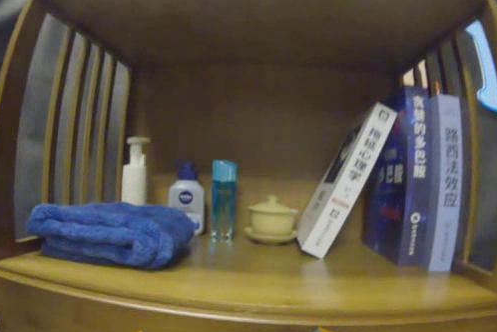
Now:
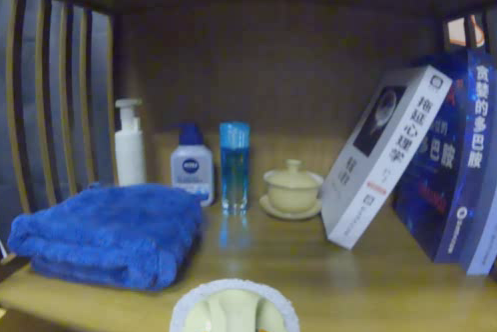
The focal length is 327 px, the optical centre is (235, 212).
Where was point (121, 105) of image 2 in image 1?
[131, 142]
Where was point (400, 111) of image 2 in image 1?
[356, 142]
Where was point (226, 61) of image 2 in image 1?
[221, 114]
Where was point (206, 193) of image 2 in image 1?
[197, 222]
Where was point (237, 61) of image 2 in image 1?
[230, 115]
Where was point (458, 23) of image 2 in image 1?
[409, 73]
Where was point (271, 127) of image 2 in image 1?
[257, 172]
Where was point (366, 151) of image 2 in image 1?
[332, 180]
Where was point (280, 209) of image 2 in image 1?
[261, 233]
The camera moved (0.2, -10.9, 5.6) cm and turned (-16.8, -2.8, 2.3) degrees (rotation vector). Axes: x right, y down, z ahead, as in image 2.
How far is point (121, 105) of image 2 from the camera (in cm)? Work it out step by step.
Same point in image 1: (131, 142)
Lens distortion: too large to triangulate
Depth ≈ 43.2 cm
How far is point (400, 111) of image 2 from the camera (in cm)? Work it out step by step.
Same point in image 1: (356, 142)
Lens distortion: too large to triangulate
Depth ≈ 31.0 cm
